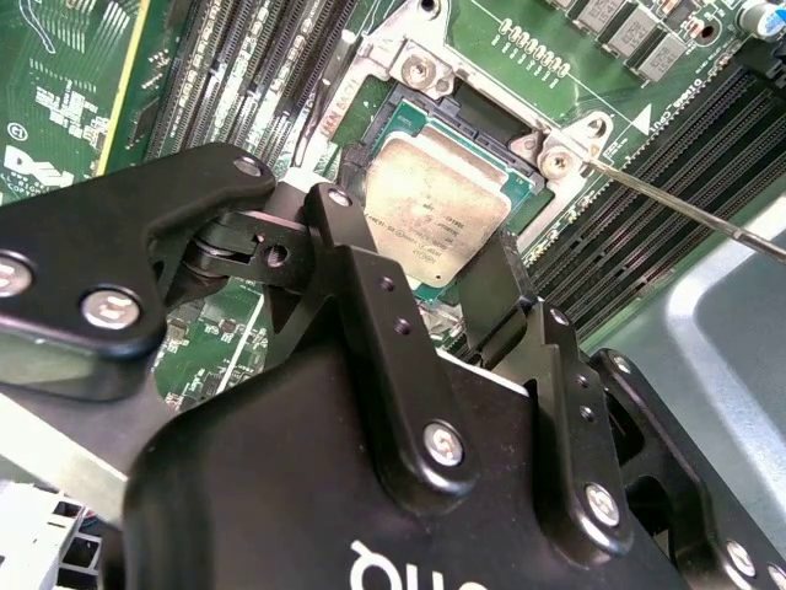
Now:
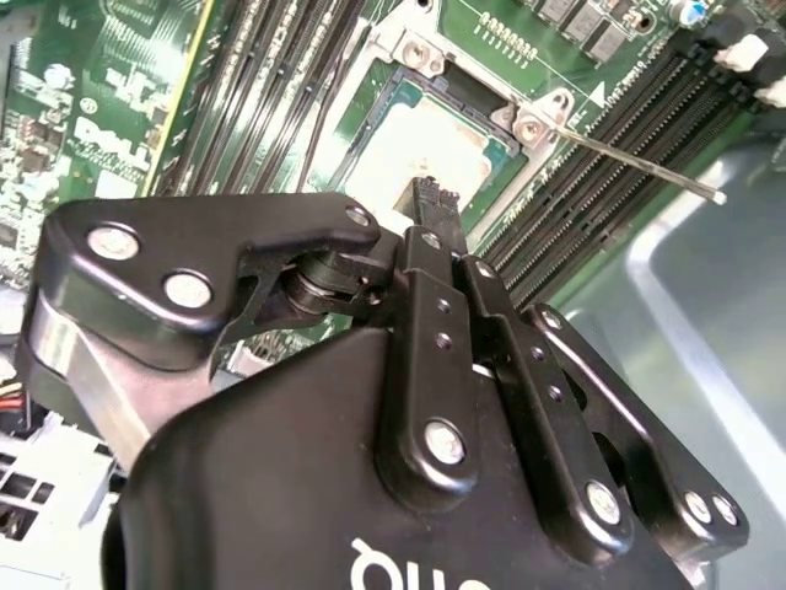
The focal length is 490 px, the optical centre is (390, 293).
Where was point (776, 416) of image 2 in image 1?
out of view
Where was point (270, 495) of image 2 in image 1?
on the gripper
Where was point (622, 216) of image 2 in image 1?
[664, 262]
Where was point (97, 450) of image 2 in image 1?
[56, 512]
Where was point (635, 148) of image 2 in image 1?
[685, 183]
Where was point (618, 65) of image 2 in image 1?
[670, 84]
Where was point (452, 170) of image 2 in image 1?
[463, 208]
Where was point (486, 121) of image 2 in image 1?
[505, 151]
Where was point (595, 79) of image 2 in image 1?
[640, 101]
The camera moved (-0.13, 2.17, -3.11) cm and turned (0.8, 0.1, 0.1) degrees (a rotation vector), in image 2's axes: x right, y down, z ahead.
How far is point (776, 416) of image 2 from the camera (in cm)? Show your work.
Match in image 1: out of view, so can't triangulate
Depth by eye ≈ 13.2 cm
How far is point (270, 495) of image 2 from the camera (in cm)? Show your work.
Match in image 1: it moves with the camera, so can't triangulate
Depth by eye ≈ 5.7 cm
